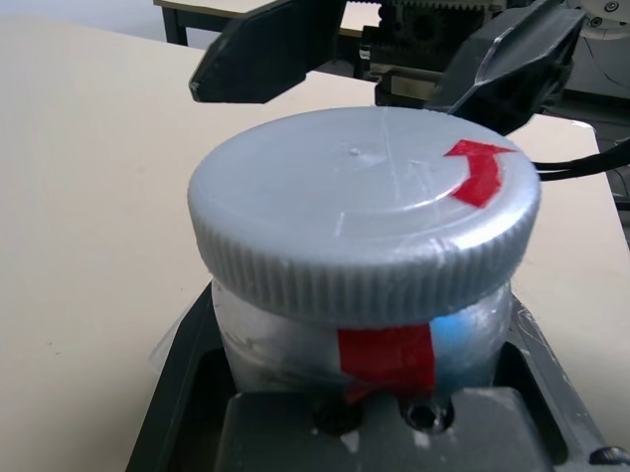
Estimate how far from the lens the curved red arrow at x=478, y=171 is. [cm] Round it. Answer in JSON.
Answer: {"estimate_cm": 7}
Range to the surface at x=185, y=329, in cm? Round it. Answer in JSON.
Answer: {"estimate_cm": 8}
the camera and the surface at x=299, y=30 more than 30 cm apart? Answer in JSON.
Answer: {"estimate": false}
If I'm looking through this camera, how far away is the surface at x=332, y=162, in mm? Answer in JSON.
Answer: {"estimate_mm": 72}
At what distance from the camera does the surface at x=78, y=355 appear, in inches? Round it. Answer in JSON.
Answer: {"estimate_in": 8}
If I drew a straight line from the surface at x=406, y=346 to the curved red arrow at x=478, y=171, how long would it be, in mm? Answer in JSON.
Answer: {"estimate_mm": 32}
